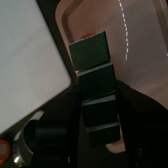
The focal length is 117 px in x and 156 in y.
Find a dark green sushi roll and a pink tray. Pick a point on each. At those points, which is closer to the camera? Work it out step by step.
Dark green sushi roll: pixel (91, 55), depth: about 10.7 cm
Pink tray: pixel (144, 44), depth: about 18.7 cm
Comparison: 10.7 < 18.7
Closer to the camera: dark green sushi roll
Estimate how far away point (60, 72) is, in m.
0.214
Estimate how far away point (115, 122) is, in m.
0.114
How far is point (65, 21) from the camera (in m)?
0.196
